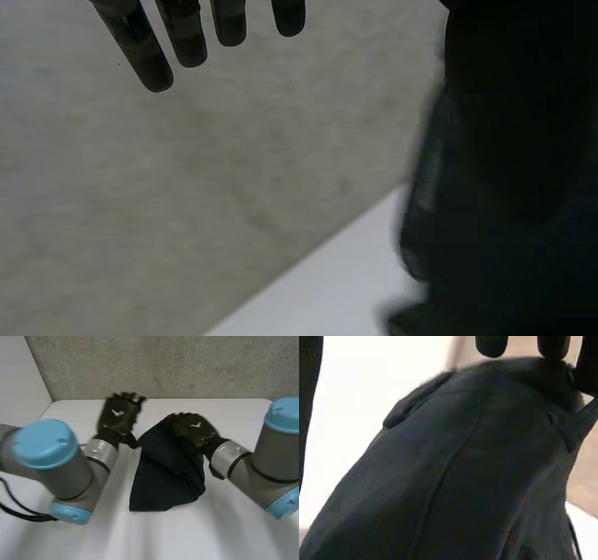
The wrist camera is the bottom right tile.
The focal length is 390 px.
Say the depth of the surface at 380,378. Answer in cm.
85.9 cm
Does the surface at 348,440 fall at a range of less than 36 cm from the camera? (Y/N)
N
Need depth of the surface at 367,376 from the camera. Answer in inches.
33.0 in
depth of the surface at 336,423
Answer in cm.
82.1 cm
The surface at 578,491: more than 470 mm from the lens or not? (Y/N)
Y
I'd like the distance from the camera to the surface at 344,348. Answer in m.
0.789 m
